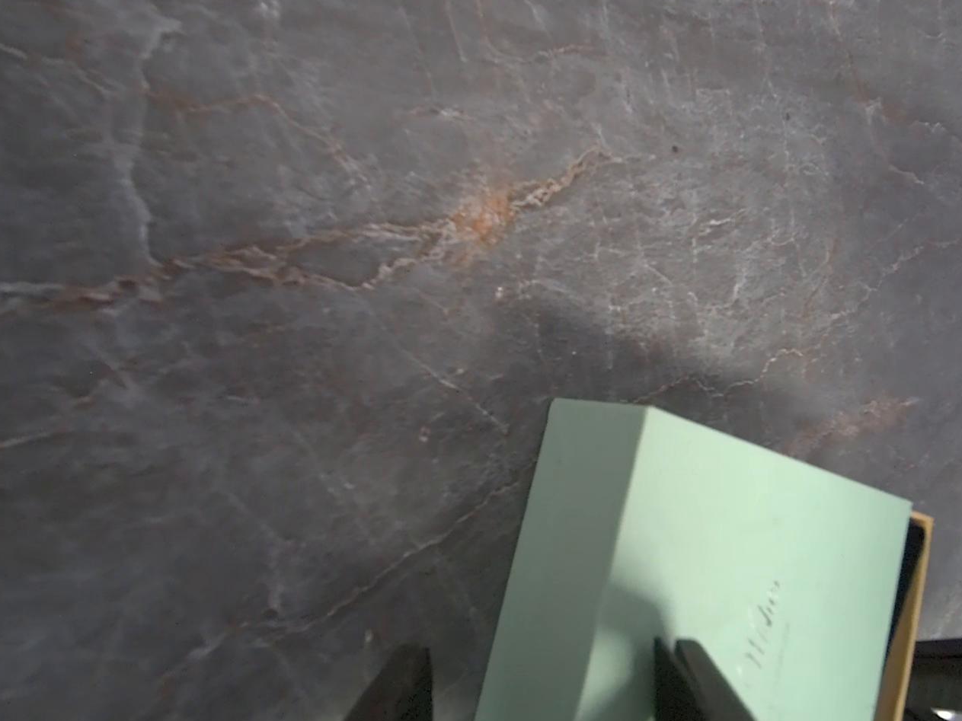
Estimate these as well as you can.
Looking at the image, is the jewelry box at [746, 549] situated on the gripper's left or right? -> right
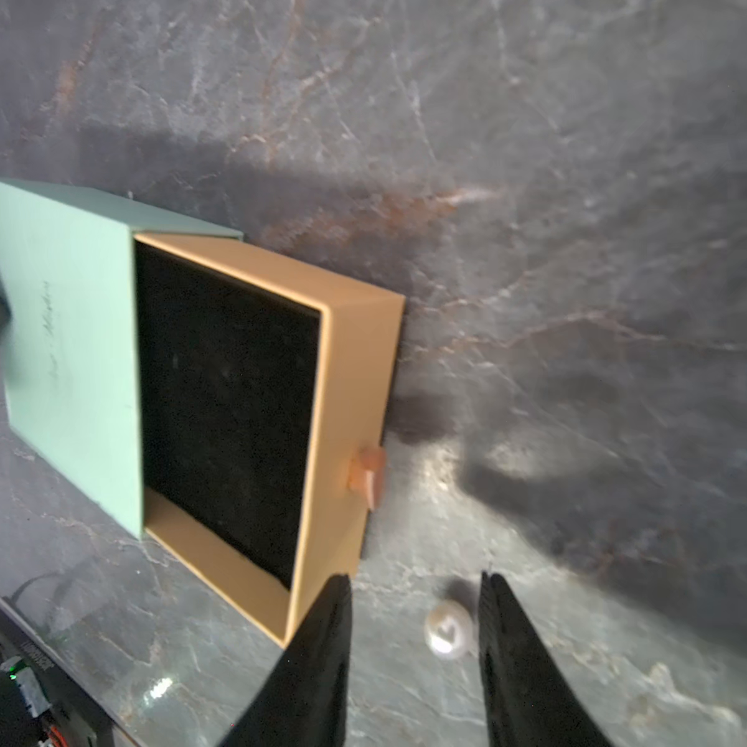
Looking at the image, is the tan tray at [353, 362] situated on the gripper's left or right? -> left
